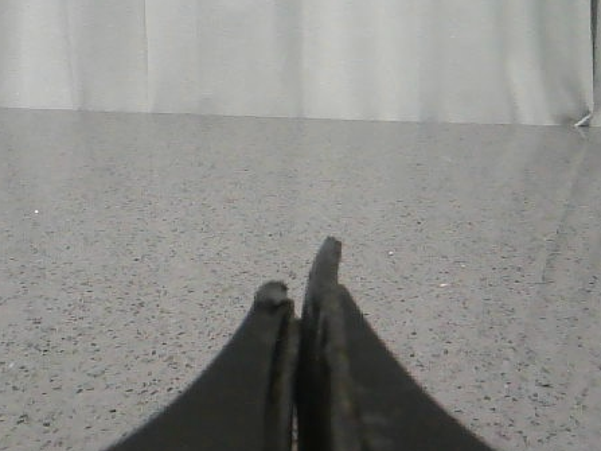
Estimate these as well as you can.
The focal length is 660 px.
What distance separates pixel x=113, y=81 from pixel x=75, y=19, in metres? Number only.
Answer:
0.080
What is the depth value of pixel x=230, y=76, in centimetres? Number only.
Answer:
77.4
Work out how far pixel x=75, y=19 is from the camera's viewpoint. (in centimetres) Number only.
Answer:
75.5
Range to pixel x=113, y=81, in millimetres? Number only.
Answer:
783
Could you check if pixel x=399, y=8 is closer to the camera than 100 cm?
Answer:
Yes.
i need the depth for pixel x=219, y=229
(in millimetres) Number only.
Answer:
454
